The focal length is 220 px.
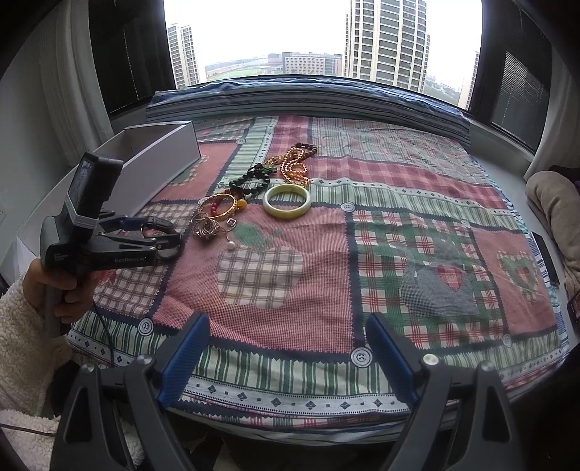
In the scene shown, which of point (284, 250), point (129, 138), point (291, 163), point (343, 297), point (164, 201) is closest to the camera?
point (343, 297)

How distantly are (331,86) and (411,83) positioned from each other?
35.4 cm

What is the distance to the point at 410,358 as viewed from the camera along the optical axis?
70 millimetres

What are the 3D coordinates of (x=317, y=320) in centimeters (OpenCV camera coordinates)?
(3.4, 7.7, 23.7)

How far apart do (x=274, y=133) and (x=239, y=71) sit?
1.386ft

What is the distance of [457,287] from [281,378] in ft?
0.859

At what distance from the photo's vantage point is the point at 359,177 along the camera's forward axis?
1.307 feet

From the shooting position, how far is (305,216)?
33.7 cm

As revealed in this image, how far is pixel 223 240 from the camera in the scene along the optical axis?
313 mm

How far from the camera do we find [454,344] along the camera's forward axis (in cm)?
19.6

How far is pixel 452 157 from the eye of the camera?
489 millimetres

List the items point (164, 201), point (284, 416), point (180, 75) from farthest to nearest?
point (180, 75), point (164, 201), point (284, 416)

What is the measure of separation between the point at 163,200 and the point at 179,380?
396 mm

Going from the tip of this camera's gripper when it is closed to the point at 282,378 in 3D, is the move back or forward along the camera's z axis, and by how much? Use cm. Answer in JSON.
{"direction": "forward", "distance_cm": 6.2}

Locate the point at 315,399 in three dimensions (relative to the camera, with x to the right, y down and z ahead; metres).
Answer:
(0.028, 0.145, 0.179)

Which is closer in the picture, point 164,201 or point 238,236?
point 238,236

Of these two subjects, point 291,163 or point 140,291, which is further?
point 291,163

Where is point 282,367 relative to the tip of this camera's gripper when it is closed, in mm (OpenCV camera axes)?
(-5, 81, 71)

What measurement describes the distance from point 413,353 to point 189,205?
390mm

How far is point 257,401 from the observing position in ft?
0.583

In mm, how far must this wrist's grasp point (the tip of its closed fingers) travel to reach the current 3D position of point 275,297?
127

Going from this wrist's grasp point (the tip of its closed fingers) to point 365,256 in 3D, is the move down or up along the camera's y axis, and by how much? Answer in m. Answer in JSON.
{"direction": "up", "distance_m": 0.028}

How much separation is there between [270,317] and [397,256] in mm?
187

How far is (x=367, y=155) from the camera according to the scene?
0.459m

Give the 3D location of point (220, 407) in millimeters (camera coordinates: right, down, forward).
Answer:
(-65, 155, 173)

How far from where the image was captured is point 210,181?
16.14 inches
